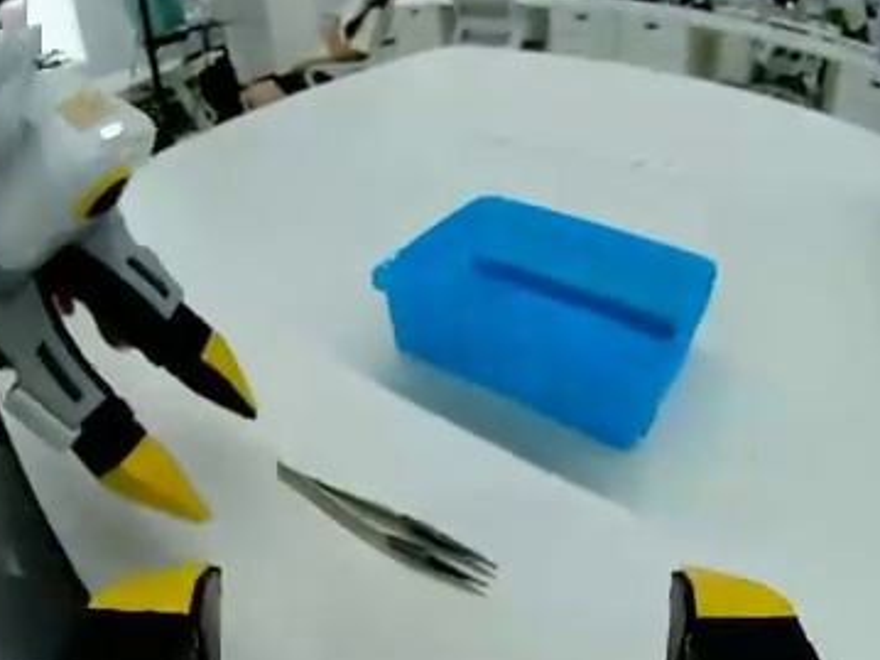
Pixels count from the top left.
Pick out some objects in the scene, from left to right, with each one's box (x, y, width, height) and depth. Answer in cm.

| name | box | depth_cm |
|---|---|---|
| metal tweezers | [277, 461, 221, 133] | 21.2 |
| blue plastic box | [373, 196, 343, 253] | 31.1 |

